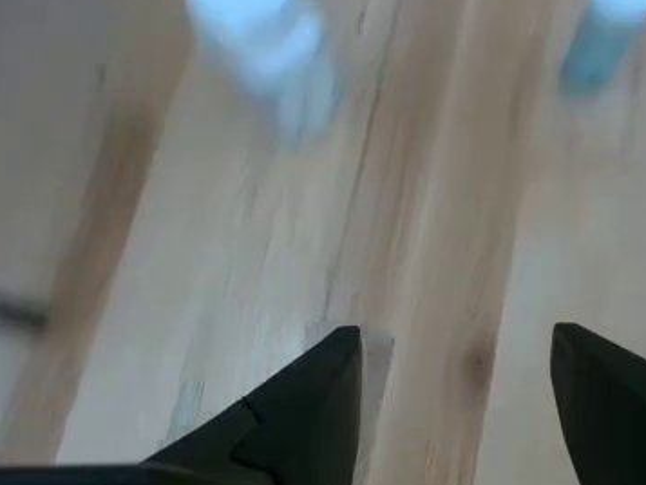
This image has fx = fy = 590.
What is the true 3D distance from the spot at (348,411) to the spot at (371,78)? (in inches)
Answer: It's about 8.9 in.
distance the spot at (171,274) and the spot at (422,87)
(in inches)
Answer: They're about 5.8 in apart.
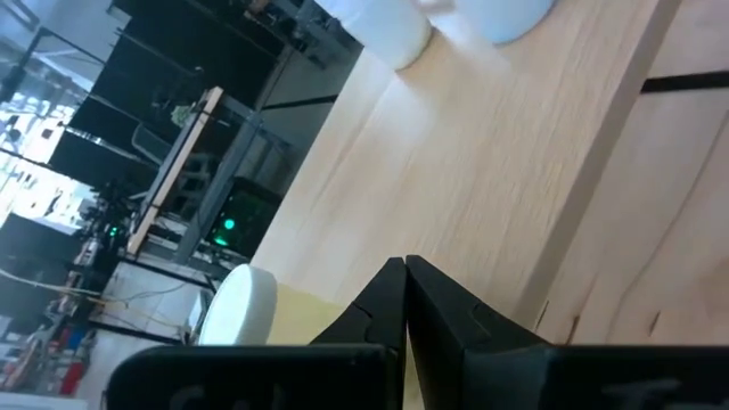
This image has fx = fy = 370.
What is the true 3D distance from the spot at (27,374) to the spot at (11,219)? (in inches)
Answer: It's about 49.9 in.
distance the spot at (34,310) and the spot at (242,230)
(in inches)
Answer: They're about 57.5 in apart.
